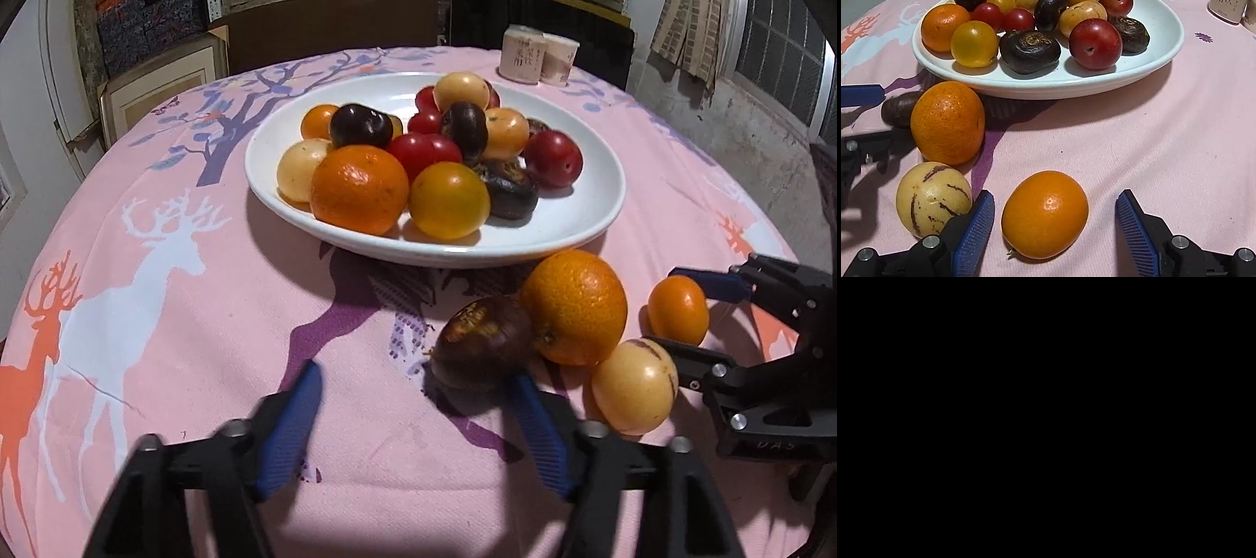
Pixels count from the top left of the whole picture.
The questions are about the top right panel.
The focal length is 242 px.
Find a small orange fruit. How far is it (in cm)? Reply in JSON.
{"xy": [1045, 215], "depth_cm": 9.2}
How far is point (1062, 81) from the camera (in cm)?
12.6
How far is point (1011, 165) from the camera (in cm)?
13.7
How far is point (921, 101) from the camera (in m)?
0.115
